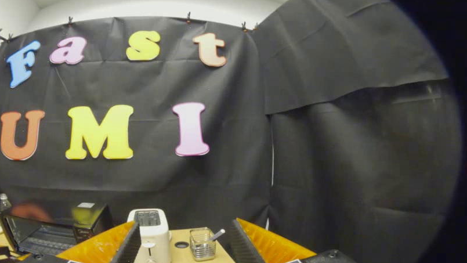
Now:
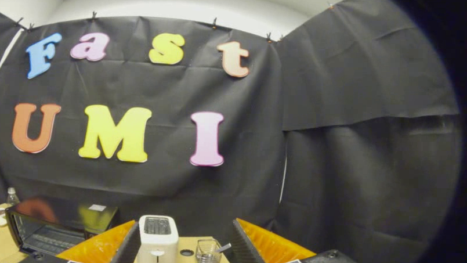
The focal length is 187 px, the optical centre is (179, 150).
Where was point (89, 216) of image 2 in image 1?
[80, 214]
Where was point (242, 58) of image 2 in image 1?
[218, 48]
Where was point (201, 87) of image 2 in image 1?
[179, 79]
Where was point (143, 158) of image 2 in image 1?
[129, 154]
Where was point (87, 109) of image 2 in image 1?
[70, 111]
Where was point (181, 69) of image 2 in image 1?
[159, 64]
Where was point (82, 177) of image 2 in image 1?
[71, 179]
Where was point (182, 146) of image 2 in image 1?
[166, 138]
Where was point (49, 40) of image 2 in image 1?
[28, 49]
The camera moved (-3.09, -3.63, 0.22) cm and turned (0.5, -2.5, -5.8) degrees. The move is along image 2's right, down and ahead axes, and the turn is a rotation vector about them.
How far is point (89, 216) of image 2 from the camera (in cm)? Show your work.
In image 1: (80, 214)
Lens distortion: too large to triangulate
Depth by eye ≈ 48.8 cm
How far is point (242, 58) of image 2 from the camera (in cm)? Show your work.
In image 1: (218, 48)
Lens distortion: too large to triangulate
Depth by eye ≈ 96.3 cm
